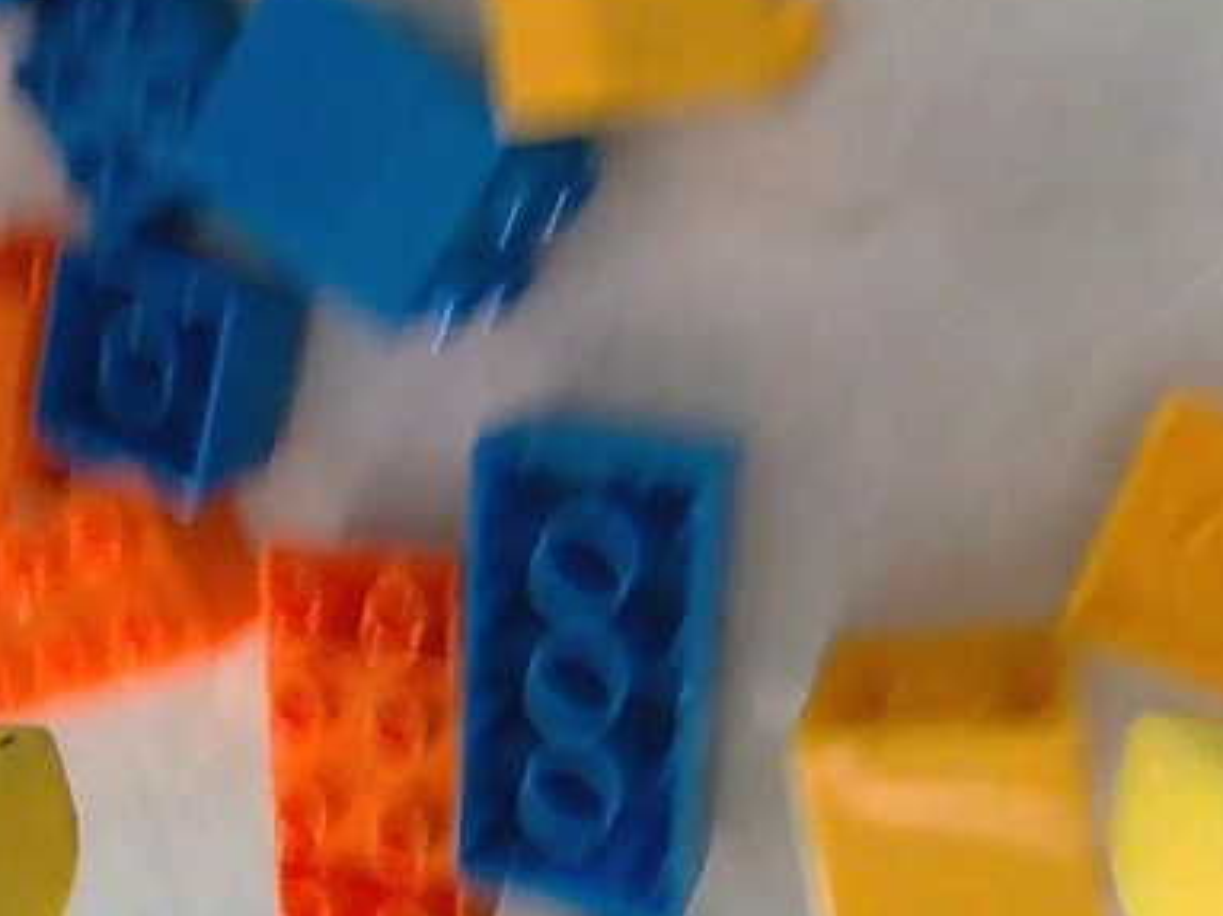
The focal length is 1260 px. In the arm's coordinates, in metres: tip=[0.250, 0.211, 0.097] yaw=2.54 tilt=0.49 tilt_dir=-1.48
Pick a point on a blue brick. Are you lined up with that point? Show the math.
Blue brick: at (589, 662)
Going straight down, the gripper lands at: (780, 512)
Offset right in the image ≈ -0.022 m
Offset up in the image ≈ -0.017 m
Image right, in the arm's axes = (cos(yaw), sin(yaw)) = (cos(2.54), sin(2.54)) = (-0.824, 0.566)
Image up, in the arm's axes = (-sin(yaw), cos(yaw)) = (-0.566, -0.824)
Move = offset right × image right + offset up × image up = -0.022 × (-0.824, 0.566) + (-0.017) × (-0.566, -0.824) = (0.028, 0.002) m
Target = tip + move = (0.250, 0.211) + (0.028, 0.002) = (0.278, 0.213) m
Length of the move = √(0.028² + 0.002²) = 0.028 m
Lined up (within 0.02 m)? 0.028 ≥ 0.02, so no
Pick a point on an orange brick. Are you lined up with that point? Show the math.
Orange brick: at (368, 742)
Going straight down, the gripper lands at: (780, 512)
Offset right in the image ≈ -0.054 m
Offset up in the image ≈ -0.032 m
Image right, in the arm's axes = (cos(yaw), sin(yaw)) = (cos(2.54), sin(2.54)) = (-0.824, 0.566)
Image up, in the arm's axes = (-sin(yaw), cos(yaw)) = (-0.566, -0.824)
Move = offset right × image right + offset up × image up = -0.054 × (-0.824, 0.566) + (-0.032) × (-0.566, -0.824) = (0.063, -0.004) m
Target = tip + move = (0.250, 0.211) + (0.063, -0.004) = (0.313, 0.207) m
Length of the move = √(0.063² + (-0.004)²) = 0.063 m
Lined up (within 0.02 m)? 0.063 ≥ 0.02, so no
